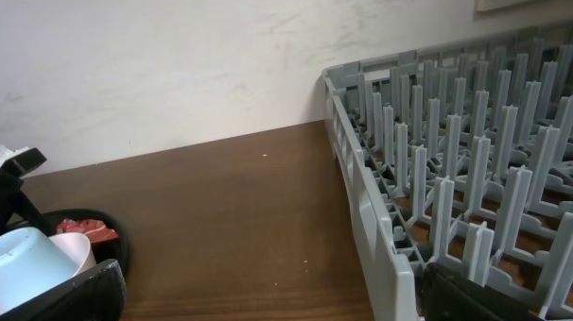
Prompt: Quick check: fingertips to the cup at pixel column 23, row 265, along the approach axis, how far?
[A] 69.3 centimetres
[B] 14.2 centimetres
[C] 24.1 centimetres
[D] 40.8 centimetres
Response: B

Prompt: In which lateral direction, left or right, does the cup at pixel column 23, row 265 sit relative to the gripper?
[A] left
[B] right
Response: A

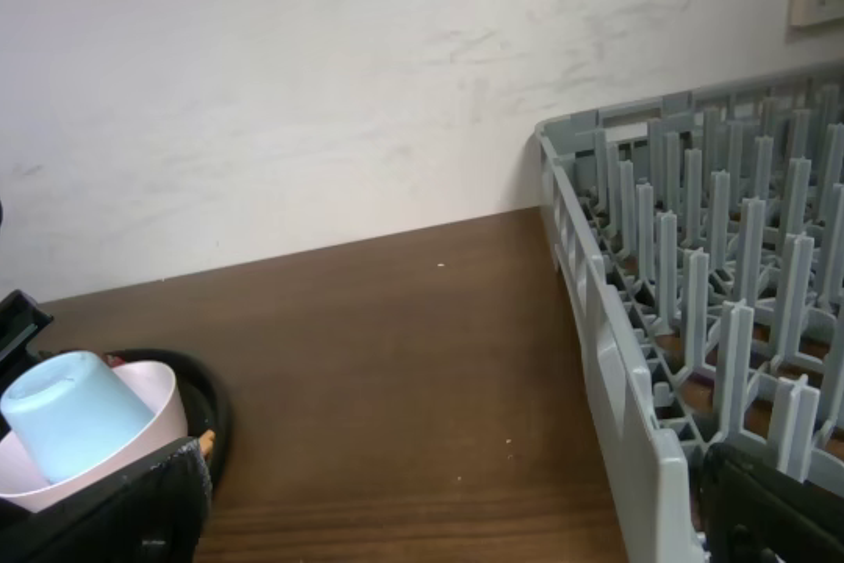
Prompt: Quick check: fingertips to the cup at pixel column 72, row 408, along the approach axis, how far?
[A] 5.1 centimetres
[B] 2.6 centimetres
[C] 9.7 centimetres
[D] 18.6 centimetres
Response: D

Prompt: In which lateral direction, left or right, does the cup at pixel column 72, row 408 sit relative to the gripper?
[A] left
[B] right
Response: A

